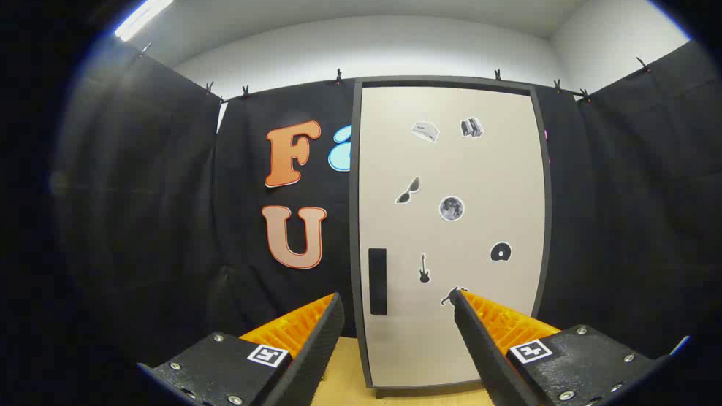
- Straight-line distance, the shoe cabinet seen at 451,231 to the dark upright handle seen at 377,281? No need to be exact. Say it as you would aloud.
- Sixteen centimetres.
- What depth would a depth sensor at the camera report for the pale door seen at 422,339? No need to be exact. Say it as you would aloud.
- Thirty-eight centimetres.
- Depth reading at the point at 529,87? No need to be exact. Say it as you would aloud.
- Thirty-six centimetres.
